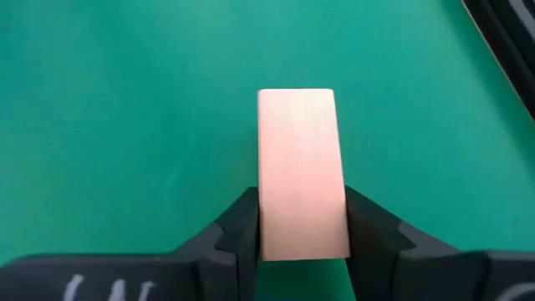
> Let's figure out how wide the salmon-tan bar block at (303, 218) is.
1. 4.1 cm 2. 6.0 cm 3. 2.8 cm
3. 2.8 cm
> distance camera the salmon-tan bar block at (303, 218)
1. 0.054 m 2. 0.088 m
2. 0.088 m
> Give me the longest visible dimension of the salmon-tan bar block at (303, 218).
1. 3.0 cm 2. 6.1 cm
2. 6.1 cm
